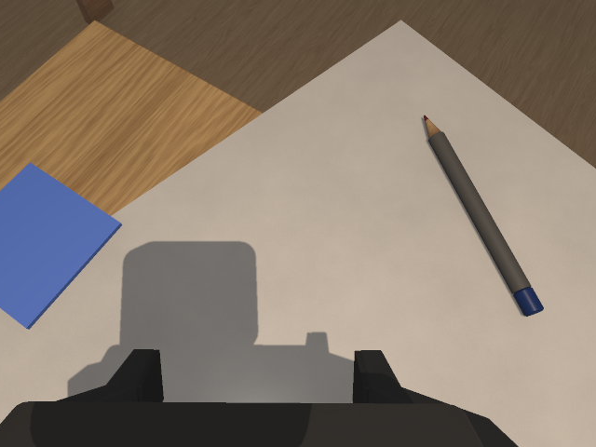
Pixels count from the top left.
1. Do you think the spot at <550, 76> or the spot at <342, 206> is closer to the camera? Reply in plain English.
It looks like the spot at <342, 206> is nearer.
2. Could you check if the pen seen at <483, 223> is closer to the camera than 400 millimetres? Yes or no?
yes
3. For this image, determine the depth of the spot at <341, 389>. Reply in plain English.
It's about 239 millimetres away.
